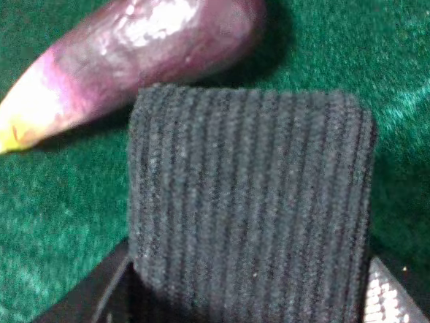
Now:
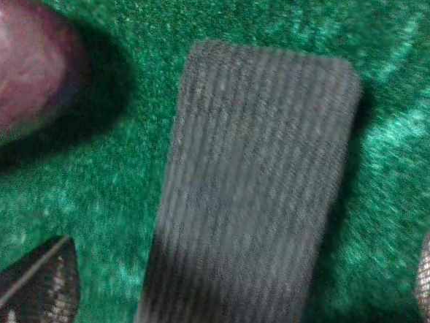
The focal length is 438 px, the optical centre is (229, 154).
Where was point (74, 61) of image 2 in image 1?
[260, 15]
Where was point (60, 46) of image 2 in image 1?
[253, 3]
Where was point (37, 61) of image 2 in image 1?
[237, 13]
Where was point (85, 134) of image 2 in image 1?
[250, 79]
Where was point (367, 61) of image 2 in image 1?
out of view
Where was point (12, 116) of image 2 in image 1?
[212, 55]
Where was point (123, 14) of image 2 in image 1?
out of view
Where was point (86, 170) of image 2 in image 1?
hidden
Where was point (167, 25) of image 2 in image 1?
out of view
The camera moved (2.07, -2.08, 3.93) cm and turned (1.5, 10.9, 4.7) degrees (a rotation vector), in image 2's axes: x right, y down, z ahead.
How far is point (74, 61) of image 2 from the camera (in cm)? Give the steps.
Match in image 1: (260, 15)
Lens distortion: small
With the camera's turn undone = (260, 15) rotated by (-1.5, -10.9, -4.7) degrees = (165, 28)
Shift in x = 165 - 74 = 91 px
Pixels from centre = 165 - 229 = -64 px
Depth = (focal length · move right - pixels from centre · move ahead) / shift = (438 · 2.07 - (-64) · 3.93) / 91 = (906.66 - (-251.52)) / 91 = 1158.18 / 91 = 12.7 cm
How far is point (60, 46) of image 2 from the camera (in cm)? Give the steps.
Match in image 1: (253, 3)
Lens distortion: small
With the camera's turn undone = (253, 3) rotated by (-1.5, -10.9, -4.7) degrees = (157, 16)
Shift in x = 157 - 60 = 97 px
Pixels from centre = 157 - 229 = -72 px
Depth = (focal length · move right - pixels from centre · move ahead) / shift = (438 · 2.07 - (-72) · 3.93) / 97 = (906.66 - (-282.96)) / 97 = 1189.62 / 97 = 12.3 cm
